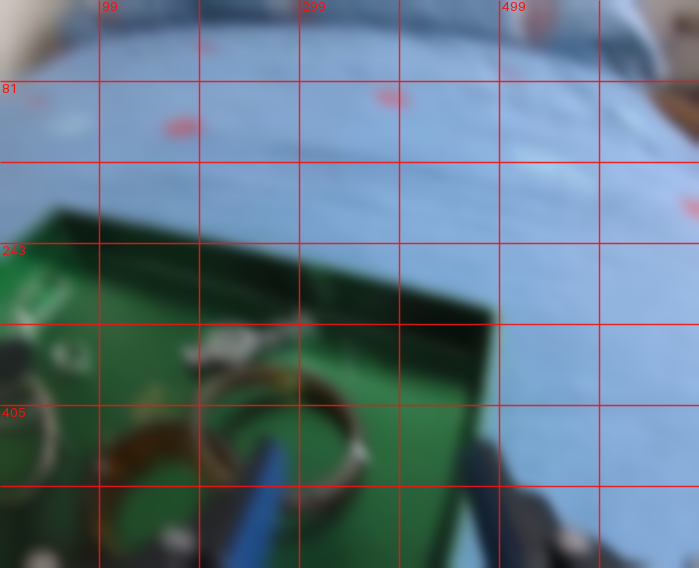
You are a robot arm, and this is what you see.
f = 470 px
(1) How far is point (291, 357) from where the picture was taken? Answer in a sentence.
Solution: That's 9.4 inches.
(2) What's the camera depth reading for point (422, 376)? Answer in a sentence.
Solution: I'd say 9.1 inches.
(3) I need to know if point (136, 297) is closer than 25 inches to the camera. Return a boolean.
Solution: True
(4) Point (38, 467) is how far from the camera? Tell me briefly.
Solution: Roughly 7.0 inches from the viewpoint.
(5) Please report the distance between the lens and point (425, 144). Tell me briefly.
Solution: Estimated at 17.8 inches.
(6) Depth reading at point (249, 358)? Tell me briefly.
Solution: Roughly 9.0 inches.
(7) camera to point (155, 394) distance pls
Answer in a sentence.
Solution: Its depth is about 8.5 inches.
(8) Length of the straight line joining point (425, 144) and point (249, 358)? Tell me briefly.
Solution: ~12.2 inches
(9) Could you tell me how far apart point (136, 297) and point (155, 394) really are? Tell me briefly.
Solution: 3.0 inches
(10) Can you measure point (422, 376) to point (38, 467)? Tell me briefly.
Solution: Best guess: 7.8 inches.
